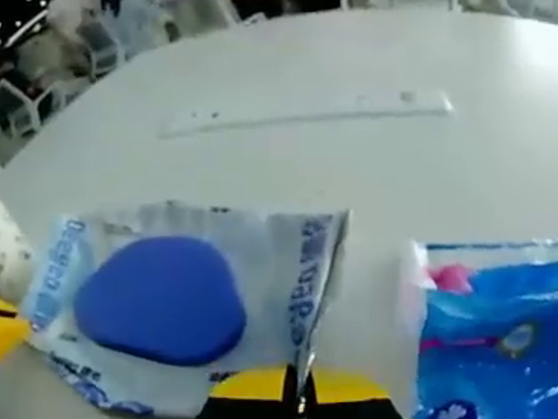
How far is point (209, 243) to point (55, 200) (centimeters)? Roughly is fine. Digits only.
24
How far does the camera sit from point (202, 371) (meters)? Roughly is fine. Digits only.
0.13
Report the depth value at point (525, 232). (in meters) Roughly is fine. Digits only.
0.15
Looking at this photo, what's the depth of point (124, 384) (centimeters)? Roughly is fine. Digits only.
13
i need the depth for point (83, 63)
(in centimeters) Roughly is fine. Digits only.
234
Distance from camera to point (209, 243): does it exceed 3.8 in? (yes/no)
Yes.
